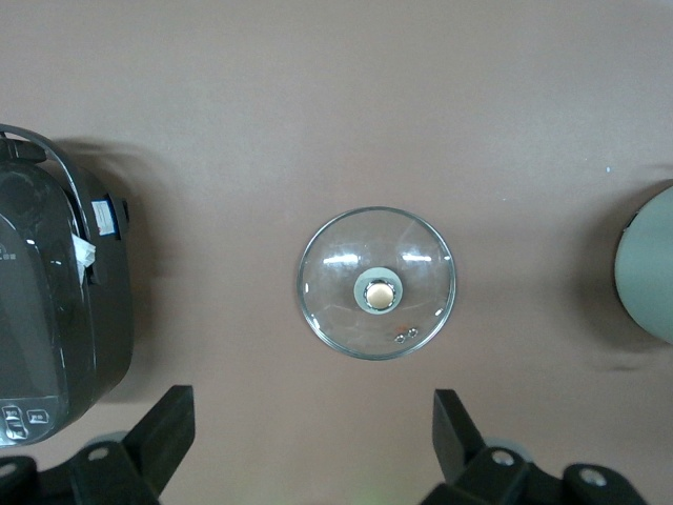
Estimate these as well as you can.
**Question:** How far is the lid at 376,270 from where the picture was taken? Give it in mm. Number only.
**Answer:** 594

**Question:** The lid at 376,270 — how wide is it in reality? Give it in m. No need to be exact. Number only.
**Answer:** 0.24

